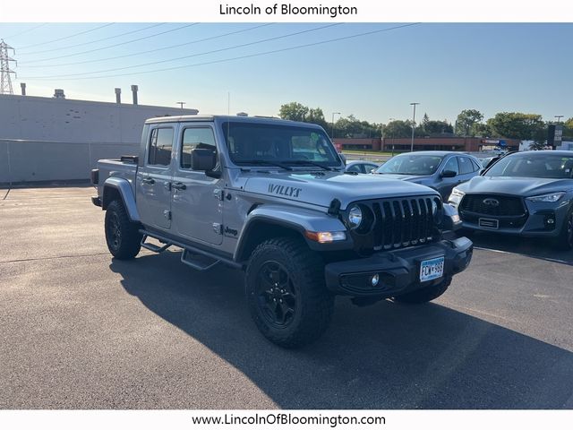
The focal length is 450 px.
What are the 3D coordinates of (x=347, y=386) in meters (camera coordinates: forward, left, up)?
(3.24, -0.44, -1.23)

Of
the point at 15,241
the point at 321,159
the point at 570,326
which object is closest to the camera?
the point at 570,326

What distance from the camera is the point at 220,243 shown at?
4.60 m

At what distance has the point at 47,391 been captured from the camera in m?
3.09

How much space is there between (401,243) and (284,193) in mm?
1102

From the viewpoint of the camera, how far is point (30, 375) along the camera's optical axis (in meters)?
3.29

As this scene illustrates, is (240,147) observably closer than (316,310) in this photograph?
No

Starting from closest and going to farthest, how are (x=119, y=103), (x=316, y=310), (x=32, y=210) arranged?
(x=316, y=310) → (x=32, y=210) → (x=119, y=103)

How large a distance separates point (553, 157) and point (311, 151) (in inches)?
228

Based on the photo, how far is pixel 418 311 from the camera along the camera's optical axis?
15.6ft

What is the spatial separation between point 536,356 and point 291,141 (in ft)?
10.4

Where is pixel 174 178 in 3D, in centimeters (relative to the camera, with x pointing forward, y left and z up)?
(525, 131, 42)

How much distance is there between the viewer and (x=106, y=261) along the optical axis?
663cm

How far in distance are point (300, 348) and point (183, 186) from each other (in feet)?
7.55

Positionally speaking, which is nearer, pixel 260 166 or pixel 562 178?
pixel 260 166

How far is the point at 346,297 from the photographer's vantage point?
17.2 feet

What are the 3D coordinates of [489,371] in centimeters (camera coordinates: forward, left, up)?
(349, -157, -121)

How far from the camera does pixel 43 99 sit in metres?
25.9

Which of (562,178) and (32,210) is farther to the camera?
(32,210)

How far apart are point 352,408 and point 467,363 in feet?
3.94

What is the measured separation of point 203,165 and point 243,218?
66 centimetres

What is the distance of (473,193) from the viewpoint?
7855mm

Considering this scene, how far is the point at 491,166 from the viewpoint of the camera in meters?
9.27
